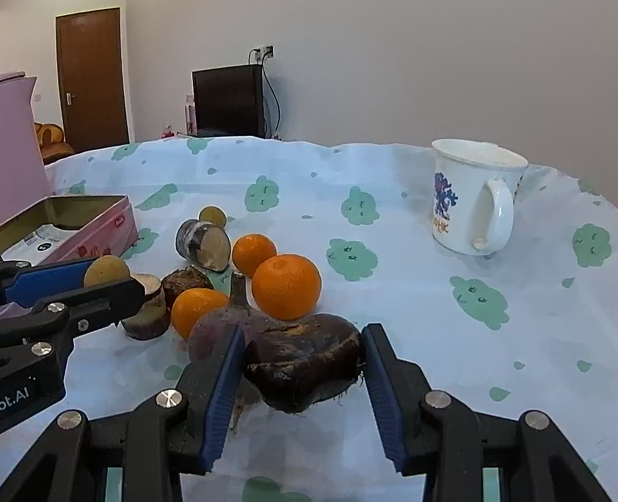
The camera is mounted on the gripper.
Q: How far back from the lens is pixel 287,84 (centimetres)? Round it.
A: 169 centimetres
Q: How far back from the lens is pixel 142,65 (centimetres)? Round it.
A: 302 centimetres
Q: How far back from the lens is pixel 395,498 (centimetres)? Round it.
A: 12 centimetres
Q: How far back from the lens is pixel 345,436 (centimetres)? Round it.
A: 15 centimetres
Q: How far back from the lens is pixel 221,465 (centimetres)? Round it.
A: 14 centimetres
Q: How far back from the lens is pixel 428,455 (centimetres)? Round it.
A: 6 centimetres
